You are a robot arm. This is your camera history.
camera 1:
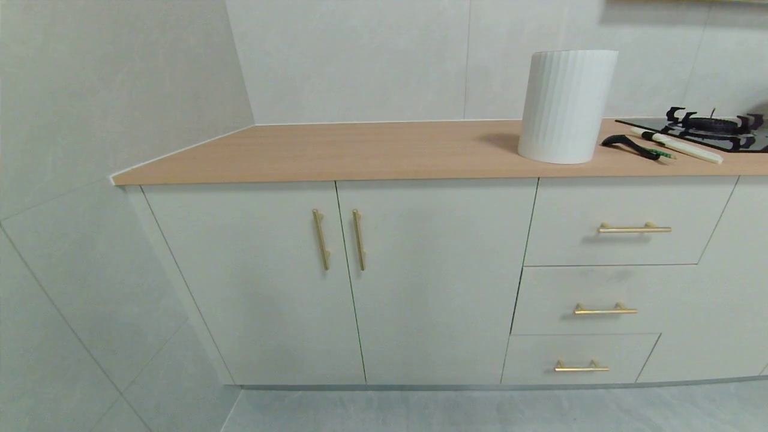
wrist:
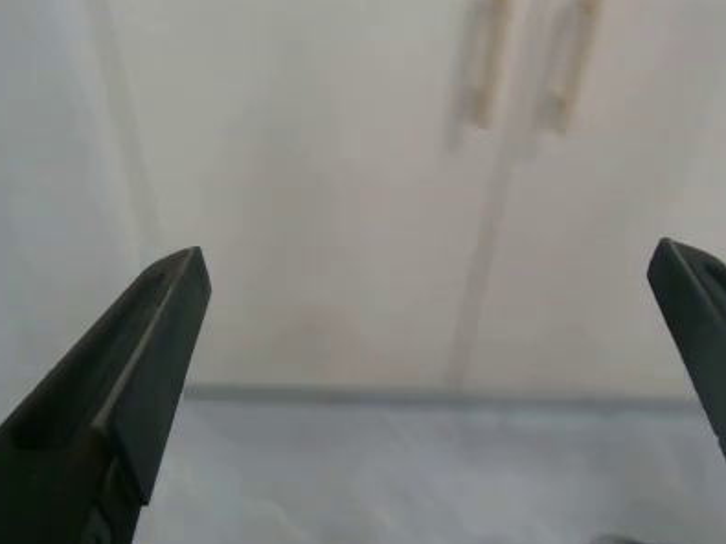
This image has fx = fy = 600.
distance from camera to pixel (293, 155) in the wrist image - 66 cm
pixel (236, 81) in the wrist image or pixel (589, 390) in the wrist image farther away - pixel (589, 390) in the wrist image
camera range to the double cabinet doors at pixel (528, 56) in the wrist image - 59 cm
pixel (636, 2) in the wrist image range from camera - 56 cm
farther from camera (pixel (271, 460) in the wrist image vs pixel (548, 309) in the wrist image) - pixel (271, 460) in the wrist image
